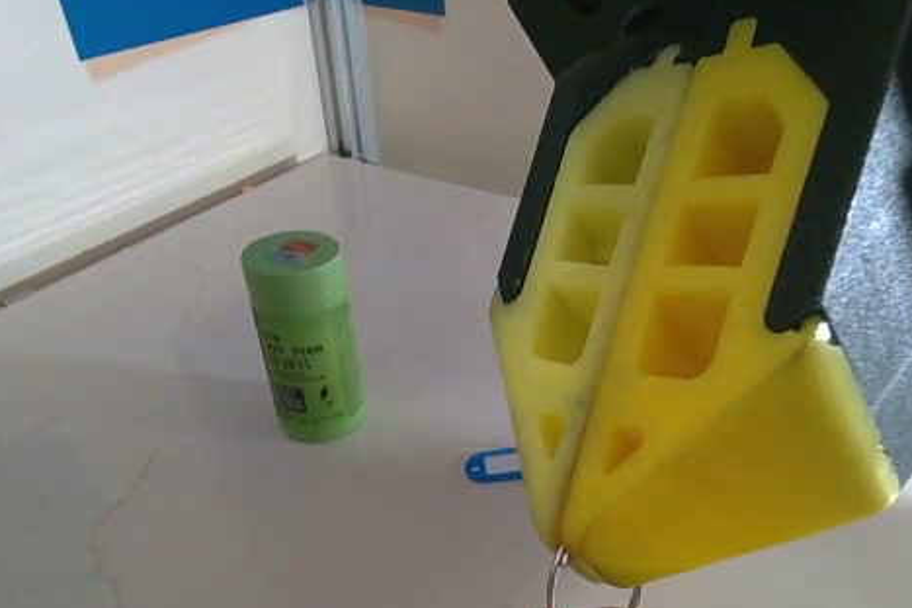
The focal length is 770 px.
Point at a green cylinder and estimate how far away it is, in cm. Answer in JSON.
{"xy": [295, 270], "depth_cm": 37.3}
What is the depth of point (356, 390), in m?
0.433
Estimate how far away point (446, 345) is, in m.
0.518
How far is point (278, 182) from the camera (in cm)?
72.2
